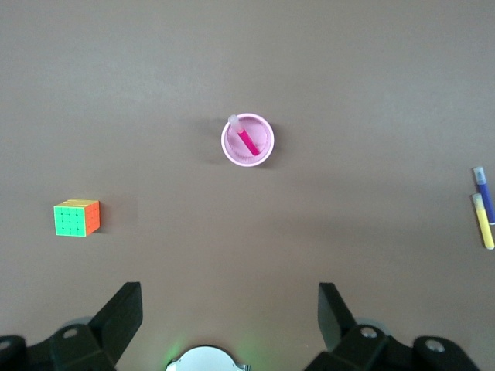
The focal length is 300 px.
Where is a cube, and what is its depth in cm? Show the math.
Location: (76, 216)
Opposite edges: (76, 199), (76, 236)
Size in the image = 236 - 199 = 37 px
Physical size ≈ 7.6 cm
Distance = focal length × physical size / size in the image = 300 × 7.6 / 37 = 61.6 cm
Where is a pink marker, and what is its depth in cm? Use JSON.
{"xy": [234, 121], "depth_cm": 49.4}
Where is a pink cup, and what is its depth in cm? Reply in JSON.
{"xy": [253, 127], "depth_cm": 59.7}
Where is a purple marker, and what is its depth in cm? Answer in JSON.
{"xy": [478, 170], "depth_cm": 61.8}
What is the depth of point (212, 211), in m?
0.637
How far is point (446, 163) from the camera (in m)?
0.618
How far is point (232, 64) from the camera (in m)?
0.576
